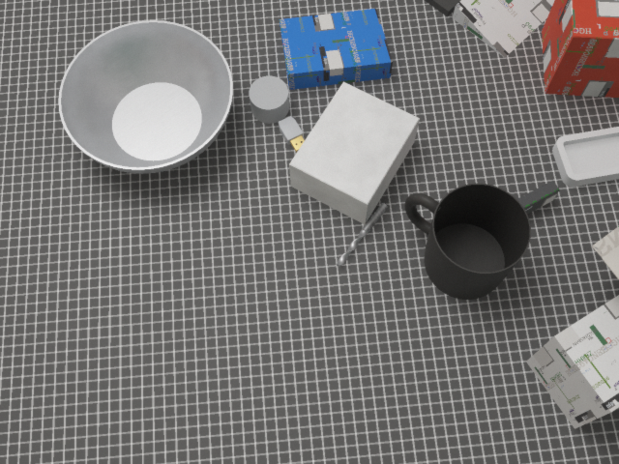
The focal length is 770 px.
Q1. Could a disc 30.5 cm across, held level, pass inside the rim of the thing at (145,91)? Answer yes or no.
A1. No.

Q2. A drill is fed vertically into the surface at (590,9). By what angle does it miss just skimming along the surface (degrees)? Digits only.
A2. 90

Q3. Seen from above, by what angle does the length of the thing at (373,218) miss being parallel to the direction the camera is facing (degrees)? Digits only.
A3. 38

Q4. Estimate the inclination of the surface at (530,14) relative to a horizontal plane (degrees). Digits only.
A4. 16

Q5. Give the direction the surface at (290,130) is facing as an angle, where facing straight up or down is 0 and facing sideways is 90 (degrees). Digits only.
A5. 0

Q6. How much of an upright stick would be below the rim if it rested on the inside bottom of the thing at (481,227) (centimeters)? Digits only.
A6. 7.6

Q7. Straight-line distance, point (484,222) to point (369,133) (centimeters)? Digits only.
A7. 12.9

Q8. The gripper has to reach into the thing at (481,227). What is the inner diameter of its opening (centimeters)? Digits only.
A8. 7.6

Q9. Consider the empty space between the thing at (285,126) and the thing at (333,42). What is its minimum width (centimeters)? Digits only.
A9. 3.5

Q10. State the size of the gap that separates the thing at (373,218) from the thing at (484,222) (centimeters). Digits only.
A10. 2.9

